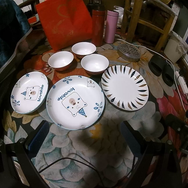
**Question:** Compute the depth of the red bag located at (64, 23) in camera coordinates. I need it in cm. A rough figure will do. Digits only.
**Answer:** 30

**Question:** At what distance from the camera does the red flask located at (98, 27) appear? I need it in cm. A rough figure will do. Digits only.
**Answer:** 35

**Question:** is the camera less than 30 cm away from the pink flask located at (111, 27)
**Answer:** No.

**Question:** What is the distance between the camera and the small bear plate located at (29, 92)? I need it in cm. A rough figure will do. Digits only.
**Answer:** 29

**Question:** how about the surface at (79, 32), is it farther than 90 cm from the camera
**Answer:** No.

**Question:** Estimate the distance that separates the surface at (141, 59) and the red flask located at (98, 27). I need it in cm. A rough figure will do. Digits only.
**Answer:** 31

